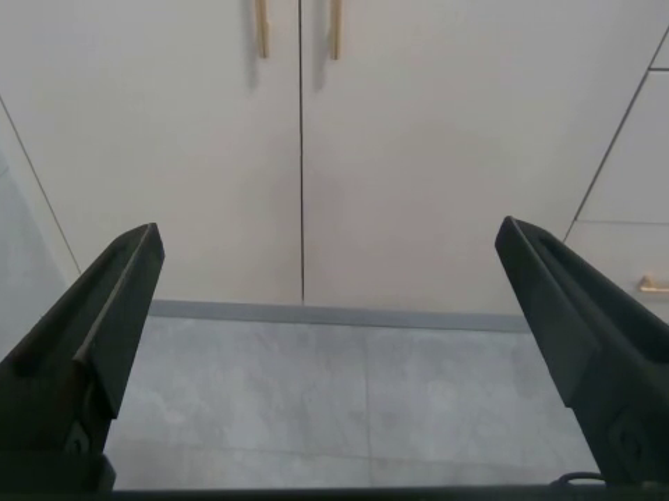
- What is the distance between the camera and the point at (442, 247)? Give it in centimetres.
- 77.2 cm
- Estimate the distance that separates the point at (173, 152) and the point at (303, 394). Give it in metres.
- 0.501 m
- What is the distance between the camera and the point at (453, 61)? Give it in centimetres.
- 56.4 cm
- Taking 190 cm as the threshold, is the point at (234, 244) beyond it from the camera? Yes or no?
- no
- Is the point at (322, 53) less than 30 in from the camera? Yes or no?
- yes
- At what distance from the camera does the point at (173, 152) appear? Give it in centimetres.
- 64.1 cm
